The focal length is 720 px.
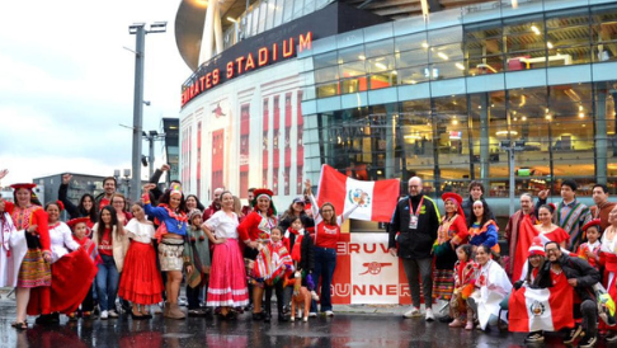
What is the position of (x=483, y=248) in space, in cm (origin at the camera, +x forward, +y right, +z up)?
(985, 243, -103)

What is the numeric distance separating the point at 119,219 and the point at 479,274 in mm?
5565

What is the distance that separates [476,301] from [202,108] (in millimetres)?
42030

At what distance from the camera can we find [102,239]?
37.6ft

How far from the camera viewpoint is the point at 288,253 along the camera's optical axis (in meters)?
11.1

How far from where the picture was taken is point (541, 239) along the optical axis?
9103 mm

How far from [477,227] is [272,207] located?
3272mm

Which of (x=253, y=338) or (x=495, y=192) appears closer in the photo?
(x=253, y=338)

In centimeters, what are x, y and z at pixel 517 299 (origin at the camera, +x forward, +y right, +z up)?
(908, 269, -161)

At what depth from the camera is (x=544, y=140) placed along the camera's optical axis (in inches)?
1223

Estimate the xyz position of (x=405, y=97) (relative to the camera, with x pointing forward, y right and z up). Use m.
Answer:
(33.77, 4.60, 3.64)

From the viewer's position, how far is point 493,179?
32.3m

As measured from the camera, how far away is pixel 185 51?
65687mm

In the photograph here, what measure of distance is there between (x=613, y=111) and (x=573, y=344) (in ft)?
77.1

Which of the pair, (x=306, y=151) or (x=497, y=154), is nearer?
(x=497, y=154)

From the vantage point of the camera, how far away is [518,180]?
31.5 meters

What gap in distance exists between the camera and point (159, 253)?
37.1ft

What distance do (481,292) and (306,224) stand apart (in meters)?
3.18

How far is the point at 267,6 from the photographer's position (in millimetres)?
47854

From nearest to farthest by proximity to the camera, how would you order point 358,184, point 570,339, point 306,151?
point 570,339, point 358,184, point 306,151

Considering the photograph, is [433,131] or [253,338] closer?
[253,338]

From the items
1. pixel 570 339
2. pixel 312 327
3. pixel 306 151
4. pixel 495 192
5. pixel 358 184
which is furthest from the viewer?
pixel 306 151

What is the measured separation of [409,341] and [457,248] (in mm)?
2019
